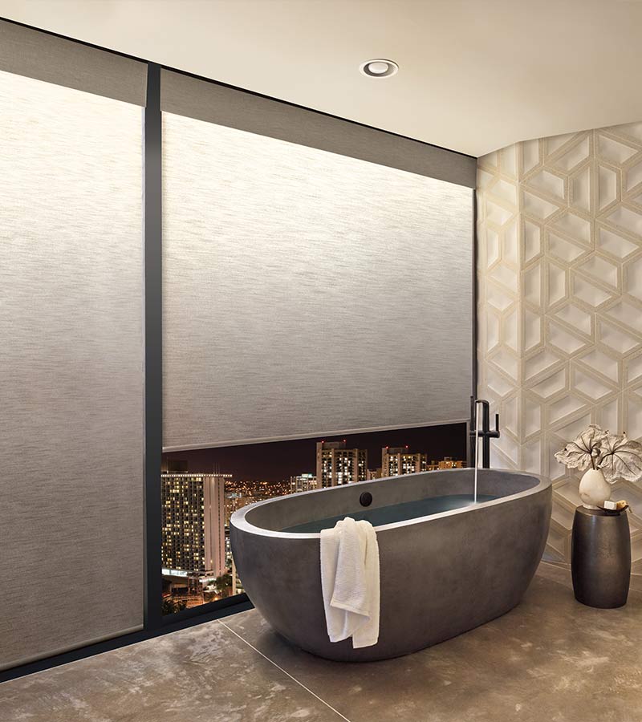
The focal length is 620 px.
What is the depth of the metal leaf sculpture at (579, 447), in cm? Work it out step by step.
Opposite edges: (555, 458), (608, 432)
True span ~ 31.1 cm
Span in the image = sqrt((608 - 555)**2 + (458 - 432)**2) = 59 px
Depth = focal length * true span / span in the image = 620 * 31.1 / 59 = 326.8 cm
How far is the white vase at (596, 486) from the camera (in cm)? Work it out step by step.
Opposite edges: (594, 469), (594, 509)
True span ~ 20.2 cm
Span in the image = 509 - 469 = 40 px
Depth = focal length * true span / span in the image = 620 * 20.2 / 40 = 313.1 cm
